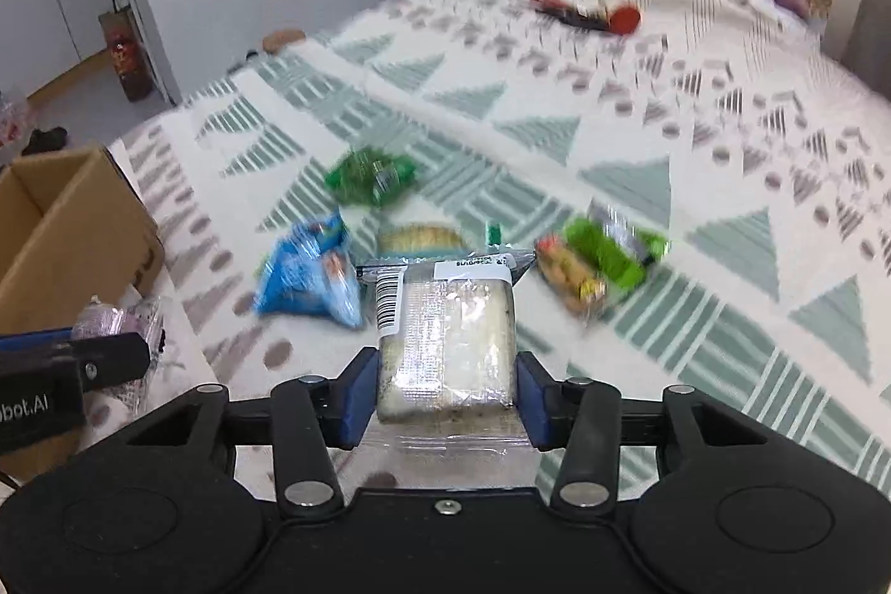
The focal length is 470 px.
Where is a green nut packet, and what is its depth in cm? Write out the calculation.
Location: (366, 175)
Edges: (327, 173), (413, 180)
Span in the image = sqrt((413 - 327)**2 + (180 - 173)**2) = 86 px
True span ~ 5.9 cm
Depth = focal length * true span / span in the image = 470 * 5.9 / 86 = 32.2 cm
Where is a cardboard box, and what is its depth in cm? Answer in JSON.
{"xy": [58, 232], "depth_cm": 19.7}
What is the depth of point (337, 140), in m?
0.373
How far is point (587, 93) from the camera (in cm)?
38.8
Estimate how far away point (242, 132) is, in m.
0.401
